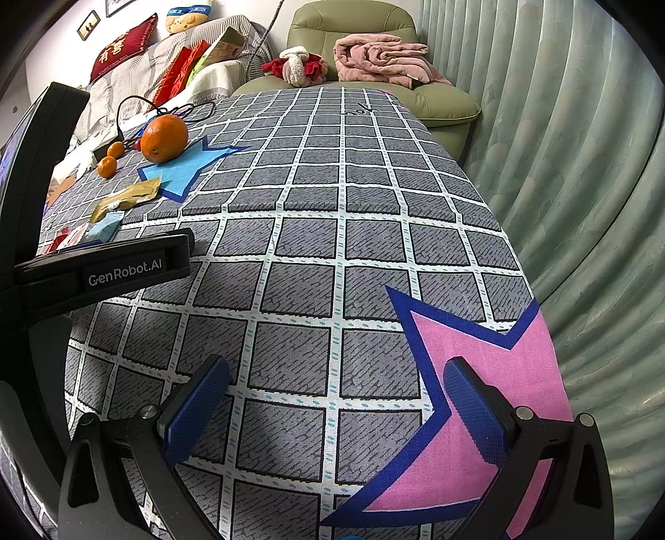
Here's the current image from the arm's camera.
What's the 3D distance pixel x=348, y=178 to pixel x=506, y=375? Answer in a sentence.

I'd say 17.8 cm.

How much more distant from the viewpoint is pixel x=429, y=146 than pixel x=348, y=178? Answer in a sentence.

The gap is 5.1 cm.

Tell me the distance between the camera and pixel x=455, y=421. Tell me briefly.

Somewhere near 9.3 cm.

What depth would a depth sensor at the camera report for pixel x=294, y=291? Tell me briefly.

13.4 cm from the camera.

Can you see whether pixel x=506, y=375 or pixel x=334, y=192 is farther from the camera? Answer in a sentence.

Pixel x=334, y=192 is farther.

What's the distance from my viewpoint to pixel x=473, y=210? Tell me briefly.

17.7 cm from the camera.

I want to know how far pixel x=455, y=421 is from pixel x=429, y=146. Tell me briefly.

Around 27.2 cm.

